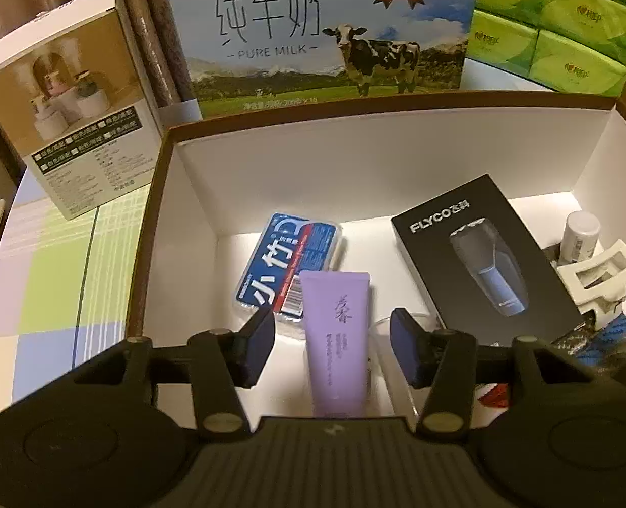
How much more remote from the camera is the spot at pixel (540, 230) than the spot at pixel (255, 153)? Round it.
5 centimeters more distance.
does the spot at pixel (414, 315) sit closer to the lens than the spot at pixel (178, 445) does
no
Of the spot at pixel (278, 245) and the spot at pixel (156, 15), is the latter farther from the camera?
yes
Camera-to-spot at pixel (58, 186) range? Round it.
It's roughly 27 centimeters from the lens.
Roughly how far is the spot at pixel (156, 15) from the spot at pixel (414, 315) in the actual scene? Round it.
That's roughly 104 centimeters.
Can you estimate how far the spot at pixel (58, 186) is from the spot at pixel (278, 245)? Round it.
Looks like 21 centimeters.
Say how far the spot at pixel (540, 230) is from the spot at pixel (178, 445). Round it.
Roughly 30 centimeters.
